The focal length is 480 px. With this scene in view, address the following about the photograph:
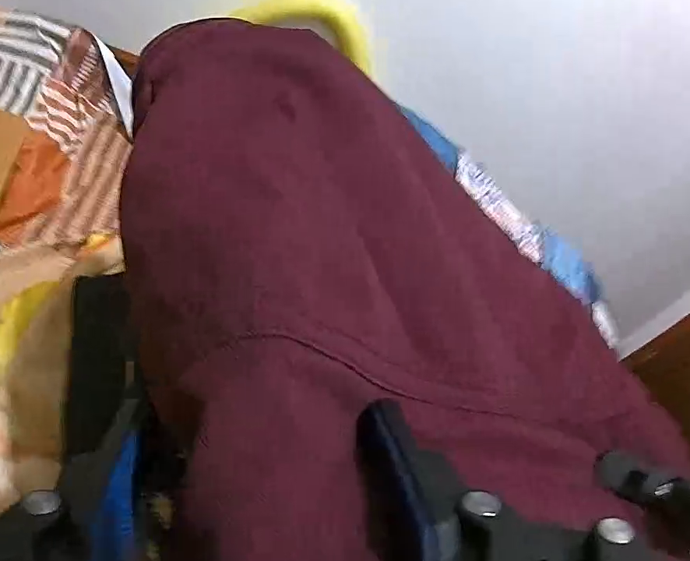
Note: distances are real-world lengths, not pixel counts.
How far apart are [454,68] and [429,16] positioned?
0.17 m

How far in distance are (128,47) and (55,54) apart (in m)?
0.71

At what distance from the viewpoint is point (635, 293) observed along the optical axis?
2.01m

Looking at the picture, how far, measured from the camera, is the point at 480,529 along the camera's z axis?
0.07 m

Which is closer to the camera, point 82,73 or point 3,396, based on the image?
point 3,396

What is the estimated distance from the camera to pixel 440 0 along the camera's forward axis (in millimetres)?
1097

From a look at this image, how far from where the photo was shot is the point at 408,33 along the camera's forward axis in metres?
1.17

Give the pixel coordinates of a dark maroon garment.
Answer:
(338, 258)

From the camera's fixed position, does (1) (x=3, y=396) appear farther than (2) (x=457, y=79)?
No

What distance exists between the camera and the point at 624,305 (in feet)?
6.78

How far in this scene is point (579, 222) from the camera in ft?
5.52

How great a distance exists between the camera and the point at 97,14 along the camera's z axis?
1.02 meters

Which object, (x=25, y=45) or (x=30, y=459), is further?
(x=25, y=45)

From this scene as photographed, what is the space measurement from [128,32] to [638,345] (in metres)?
2.61

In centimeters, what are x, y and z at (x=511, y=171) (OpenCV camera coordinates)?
(56.9, -36.1, 151.7)

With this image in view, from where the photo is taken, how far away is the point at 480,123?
1.38 m

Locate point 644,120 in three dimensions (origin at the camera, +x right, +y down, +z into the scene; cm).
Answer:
(105.6, -54.0, 134.7)

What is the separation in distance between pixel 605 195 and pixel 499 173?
1.544 feet
